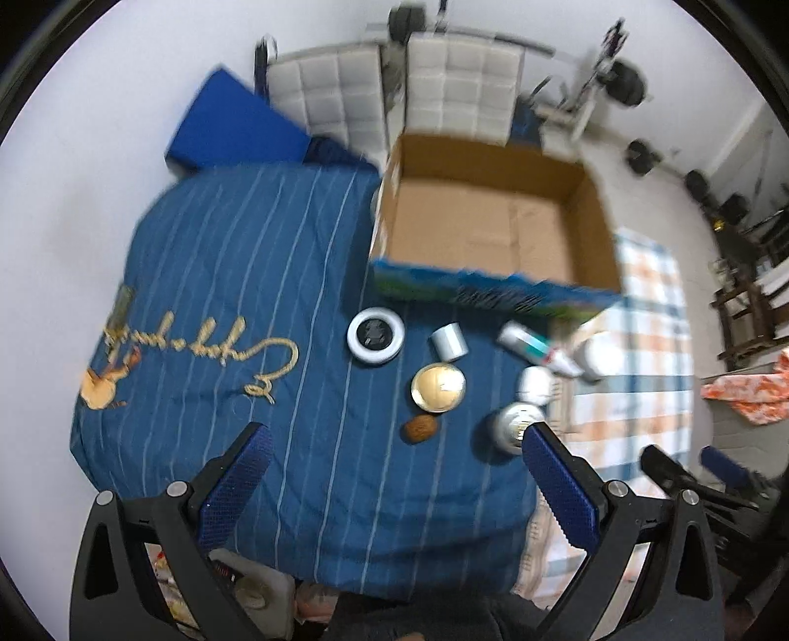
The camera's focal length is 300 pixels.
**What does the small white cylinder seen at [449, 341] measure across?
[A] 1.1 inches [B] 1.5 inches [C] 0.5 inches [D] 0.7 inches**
[B]

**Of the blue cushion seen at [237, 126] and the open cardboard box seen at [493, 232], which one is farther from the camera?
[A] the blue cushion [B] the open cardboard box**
[A]

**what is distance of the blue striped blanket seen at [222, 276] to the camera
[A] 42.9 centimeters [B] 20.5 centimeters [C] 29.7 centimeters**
[A]

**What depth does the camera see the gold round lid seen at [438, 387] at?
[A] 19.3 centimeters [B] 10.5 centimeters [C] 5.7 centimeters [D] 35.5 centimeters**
[D]

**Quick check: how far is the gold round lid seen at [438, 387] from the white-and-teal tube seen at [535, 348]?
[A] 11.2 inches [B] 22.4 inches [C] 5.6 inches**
[C]

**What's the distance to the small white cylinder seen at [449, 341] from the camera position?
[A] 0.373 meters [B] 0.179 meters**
[A]

